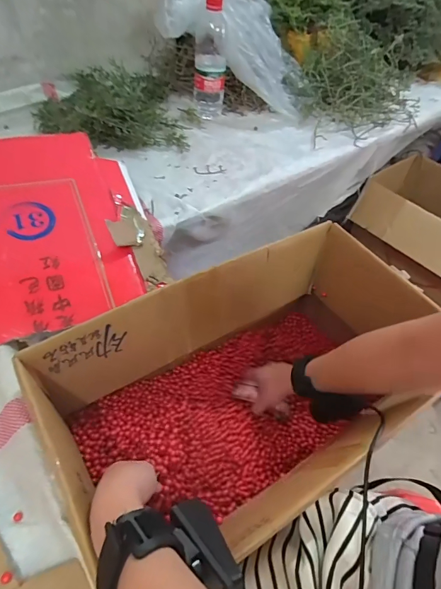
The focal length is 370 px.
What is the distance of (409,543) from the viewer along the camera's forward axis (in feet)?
1.005

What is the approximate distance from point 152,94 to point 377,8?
0.633 m

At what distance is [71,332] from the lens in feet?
1.280

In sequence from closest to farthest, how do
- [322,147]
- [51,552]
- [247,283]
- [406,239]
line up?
1. [51,552]
2. [247,283]
3. [322,147]
4. [406,239]

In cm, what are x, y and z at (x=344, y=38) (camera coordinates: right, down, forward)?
(27.5, -56.6, 82.4)

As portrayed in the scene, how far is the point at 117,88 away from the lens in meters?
0.718

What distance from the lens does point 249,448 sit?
521mm

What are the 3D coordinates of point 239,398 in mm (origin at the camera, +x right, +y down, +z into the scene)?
(31, 169, 609)

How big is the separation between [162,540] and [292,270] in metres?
0.393

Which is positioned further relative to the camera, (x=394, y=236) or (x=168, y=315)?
(x=394, y=236)

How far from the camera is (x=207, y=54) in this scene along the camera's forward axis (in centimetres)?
76.8

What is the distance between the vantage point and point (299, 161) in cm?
75.5

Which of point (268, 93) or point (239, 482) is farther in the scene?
point (268, 93)

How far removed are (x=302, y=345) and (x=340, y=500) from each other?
12.03 inches

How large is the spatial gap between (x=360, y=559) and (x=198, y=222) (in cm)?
50.7

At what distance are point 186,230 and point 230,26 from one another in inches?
16.62

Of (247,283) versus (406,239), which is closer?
(247,283)

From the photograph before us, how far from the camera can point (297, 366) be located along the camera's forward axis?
1.565 ft

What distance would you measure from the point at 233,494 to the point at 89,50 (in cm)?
91.0

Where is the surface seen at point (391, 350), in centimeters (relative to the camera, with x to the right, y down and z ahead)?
(16.1, 5.3, 35.0)

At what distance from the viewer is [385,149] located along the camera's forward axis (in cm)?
87.9

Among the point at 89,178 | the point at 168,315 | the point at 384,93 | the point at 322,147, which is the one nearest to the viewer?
the point at 168,315

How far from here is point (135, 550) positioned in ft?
0.726
